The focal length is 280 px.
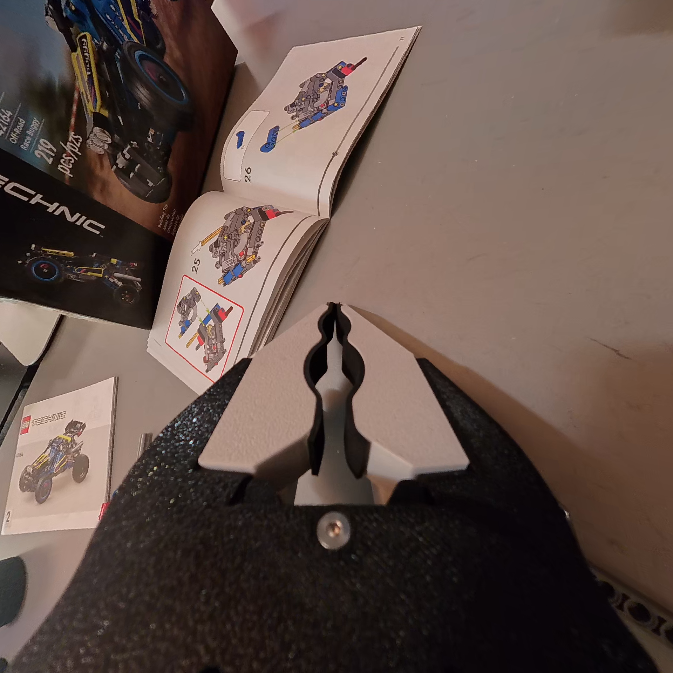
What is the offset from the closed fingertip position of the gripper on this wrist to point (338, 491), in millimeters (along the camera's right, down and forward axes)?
(1, 88, -19)

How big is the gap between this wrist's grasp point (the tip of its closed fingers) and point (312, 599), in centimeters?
12.3

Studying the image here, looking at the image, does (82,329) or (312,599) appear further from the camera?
(82,329)

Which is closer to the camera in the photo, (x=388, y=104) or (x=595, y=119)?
(x=595, y=119)

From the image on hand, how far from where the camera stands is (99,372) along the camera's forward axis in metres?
0.24

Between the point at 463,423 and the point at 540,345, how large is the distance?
6.5cm

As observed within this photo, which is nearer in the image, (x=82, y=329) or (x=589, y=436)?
(x=589, y=436)

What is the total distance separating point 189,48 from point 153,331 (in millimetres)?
212

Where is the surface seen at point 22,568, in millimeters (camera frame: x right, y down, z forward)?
(-243, 180, 219)

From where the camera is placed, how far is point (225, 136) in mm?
236

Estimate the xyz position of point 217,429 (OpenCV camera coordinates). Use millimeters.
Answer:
(-31, 24, 73)

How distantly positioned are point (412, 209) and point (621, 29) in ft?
0.37

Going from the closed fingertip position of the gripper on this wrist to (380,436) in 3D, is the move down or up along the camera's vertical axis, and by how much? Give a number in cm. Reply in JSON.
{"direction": "down", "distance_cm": 3.9}

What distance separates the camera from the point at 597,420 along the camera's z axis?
0.10 m

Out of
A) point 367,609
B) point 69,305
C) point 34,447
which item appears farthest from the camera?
point 34,447

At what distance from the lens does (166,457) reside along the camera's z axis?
0.216 feet

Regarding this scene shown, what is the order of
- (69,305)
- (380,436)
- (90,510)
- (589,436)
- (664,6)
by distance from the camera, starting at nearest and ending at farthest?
1. (380,436)
2. (589,436)
3. (664,6)
4. (69,305)
5. (90,510)

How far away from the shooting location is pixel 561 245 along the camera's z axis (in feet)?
0.39

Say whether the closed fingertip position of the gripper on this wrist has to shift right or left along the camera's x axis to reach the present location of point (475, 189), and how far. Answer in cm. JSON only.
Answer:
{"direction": "right", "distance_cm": 6.8}

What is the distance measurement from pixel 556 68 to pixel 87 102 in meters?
0.25

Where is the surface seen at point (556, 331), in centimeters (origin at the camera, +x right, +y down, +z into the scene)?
(8.7, -0.2, 11.2)

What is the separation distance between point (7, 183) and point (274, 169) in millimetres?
134

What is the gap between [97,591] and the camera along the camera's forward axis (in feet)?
0.15

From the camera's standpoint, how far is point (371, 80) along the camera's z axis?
0.18m

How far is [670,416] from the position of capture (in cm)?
9.4

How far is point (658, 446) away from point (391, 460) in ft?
0.32

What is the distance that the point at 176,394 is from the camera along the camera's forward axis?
7.63 inches
